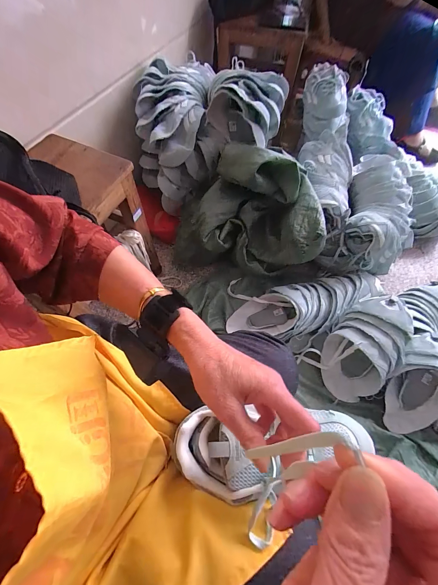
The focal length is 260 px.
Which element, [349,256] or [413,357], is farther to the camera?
[349,256]

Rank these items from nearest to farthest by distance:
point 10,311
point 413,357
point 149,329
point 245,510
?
point 10,311 < point 149,329 < point 245,510 < point 413,357

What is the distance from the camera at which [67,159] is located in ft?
2.052

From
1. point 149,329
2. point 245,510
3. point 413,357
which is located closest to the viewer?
point 149,329

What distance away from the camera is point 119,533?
0.275 m

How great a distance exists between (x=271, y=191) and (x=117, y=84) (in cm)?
60.6

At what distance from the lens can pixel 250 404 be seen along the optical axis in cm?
22.4

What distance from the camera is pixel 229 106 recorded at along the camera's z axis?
2.712ft

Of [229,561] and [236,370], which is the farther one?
[229,561]

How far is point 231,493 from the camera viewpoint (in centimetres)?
29.1

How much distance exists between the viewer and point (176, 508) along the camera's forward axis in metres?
0.296

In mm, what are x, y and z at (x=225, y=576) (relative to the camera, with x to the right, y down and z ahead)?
(7, 287, 263)

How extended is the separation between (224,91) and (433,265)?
3.314 feet

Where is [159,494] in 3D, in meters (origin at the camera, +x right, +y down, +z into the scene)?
(-0.070, 0.240, 0.309)

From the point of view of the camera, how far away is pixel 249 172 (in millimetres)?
692

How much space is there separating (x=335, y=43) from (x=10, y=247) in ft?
5.488

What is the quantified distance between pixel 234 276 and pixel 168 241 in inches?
11.07

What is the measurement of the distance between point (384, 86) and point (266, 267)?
3.578 feet

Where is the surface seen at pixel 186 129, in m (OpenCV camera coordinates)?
(-0.100, -0.497, 0.796)

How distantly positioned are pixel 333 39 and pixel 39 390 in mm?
1729

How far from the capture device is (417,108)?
1.111m

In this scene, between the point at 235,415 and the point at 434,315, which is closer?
the point at 235,415

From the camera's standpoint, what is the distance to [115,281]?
272mm
